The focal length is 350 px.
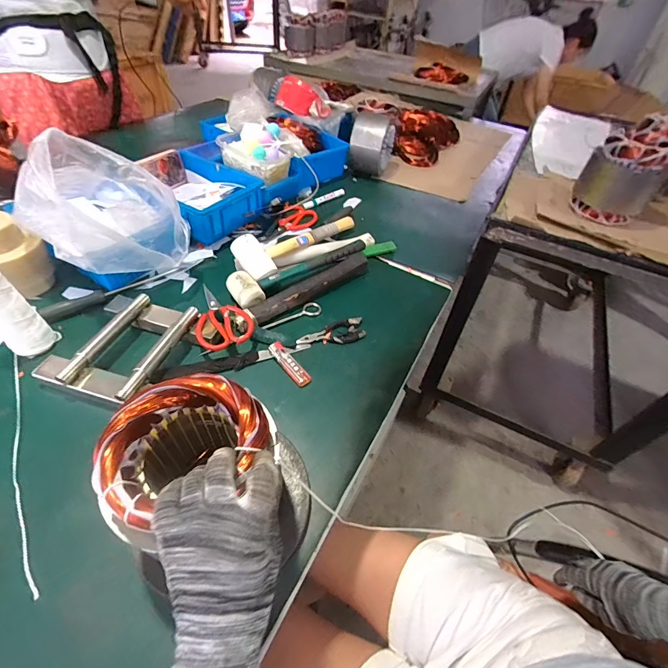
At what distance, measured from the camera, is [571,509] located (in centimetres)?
114.6

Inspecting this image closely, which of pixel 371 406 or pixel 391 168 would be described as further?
pixel 391 168

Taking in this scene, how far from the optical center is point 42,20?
86.4 cm

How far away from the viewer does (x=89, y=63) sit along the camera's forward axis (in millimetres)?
948

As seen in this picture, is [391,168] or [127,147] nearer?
[391,168]

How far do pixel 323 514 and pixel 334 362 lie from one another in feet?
0.729

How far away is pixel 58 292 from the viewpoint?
0.621 metres

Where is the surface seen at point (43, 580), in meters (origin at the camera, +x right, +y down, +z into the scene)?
(-0.289, 0.246, 0.351)

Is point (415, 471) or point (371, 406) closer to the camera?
point (371, 406)

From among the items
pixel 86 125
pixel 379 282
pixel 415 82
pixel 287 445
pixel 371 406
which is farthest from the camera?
pixel 415 82

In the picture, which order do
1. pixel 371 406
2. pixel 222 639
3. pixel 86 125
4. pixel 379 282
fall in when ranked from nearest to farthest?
pixel 222 639 < pixel 371 406 < pixel 379 282 < pixel 86 125

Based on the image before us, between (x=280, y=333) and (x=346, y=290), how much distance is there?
15.6 cm

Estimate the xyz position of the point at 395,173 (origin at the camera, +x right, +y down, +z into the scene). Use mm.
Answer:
(184, -482, 1053)

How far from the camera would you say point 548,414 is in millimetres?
1282

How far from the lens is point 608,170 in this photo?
2.190ft

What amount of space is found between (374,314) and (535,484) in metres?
0.981

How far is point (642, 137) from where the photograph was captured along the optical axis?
738 millimetres

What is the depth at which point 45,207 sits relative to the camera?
478 mm

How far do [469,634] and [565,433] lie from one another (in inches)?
41.78

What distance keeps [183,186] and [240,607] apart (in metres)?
0.880

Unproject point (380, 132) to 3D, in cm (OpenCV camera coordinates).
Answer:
(12.0, -52.1, 91.0)

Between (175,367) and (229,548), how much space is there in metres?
0.368

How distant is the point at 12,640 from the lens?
0.321 m
